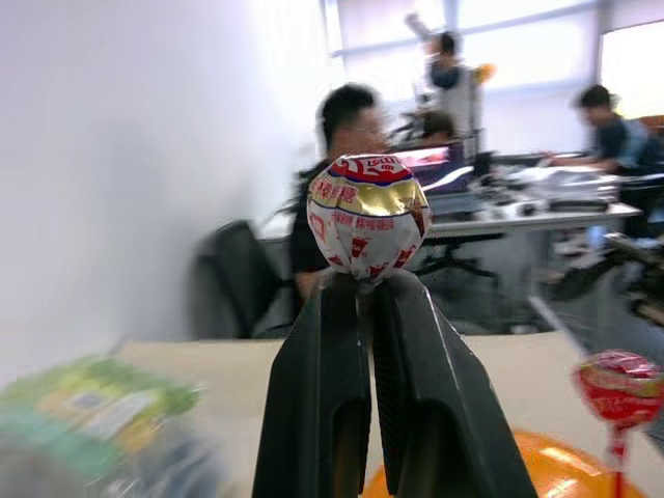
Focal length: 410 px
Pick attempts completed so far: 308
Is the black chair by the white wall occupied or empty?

It looks empty.

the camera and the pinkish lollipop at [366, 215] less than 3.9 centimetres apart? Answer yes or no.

No

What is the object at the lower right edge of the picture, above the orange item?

It is a lollipop in a red wrapper with a red stick.

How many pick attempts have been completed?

308 pick attempts have been completed so far.

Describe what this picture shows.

A black gripper holds a wrapped sweet above a pale table, with people at desks in a blurry office behind it.

